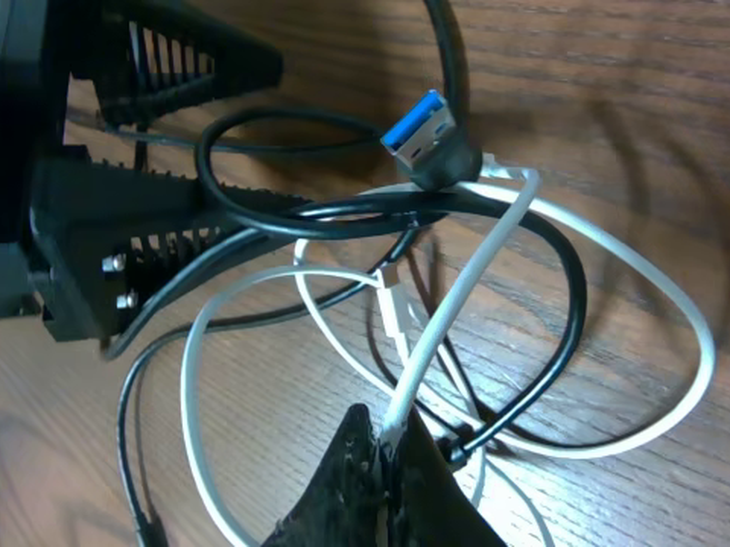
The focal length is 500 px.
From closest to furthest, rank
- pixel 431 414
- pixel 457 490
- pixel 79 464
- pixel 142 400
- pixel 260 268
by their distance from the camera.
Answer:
pixel 457 490
pixel 431 414
pixel 260 268
pixel 142 400
pixel 79 464

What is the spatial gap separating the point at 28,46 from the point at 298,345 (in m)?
0.137

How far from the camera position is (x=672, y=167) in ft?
0.453

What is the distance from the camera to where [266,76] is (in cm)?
20.4

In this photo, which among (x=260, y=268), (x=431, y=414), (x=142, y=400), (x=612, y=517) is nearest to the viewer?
(x=612, y=517)

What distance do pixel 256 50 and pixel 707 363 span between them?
0.187m

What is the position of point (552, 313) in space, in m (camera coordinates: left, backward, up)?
(-0.060, -0.156, -0.013)

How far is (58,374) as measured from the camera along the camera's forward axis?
12.54 inches

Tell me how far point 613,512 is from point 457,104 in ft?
0.460

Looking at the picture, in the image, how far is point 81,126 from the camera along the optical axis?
0.297 m

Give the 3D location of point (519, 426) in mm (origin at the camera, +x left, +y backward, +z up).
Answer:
(-51, -163, -51)

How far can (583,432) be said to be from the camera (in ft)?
0.499

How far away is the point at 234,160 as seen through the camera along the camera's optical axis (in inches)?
9.03

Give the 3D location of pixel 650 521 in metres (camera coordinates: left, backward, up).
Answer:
(-0.083, -0.143, -0.073)

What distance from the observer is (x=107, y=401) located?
290 mm

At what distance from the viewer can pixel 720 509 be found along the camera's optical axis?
134 mm

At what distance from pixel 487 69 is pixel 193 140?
148 mm

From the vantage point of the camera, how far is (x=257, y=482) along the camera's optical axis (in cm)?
22.6

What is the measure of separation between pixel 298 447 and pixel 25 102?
159mm

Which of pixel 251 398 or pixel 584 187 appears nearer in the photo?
pixel 584 187

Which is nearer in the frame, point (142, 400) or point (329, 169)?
point (329, 169)

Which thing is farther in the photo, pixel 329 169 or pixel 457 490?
pixel 329 169

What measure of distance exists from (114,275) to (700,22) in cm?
17.7
